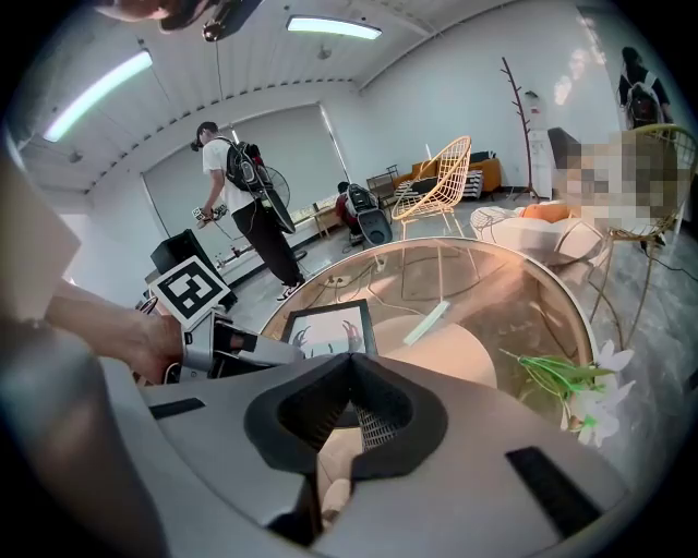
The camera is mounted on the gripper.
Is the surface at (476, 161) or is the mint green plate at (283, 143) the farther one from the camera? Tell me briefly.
The camera can't see the mint green plate from here.
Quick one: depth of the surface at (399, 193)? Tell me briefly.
8.8 ft or so.
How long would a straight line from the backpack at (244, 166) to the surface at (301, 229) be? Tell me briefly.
I'd say 6.0 ft.
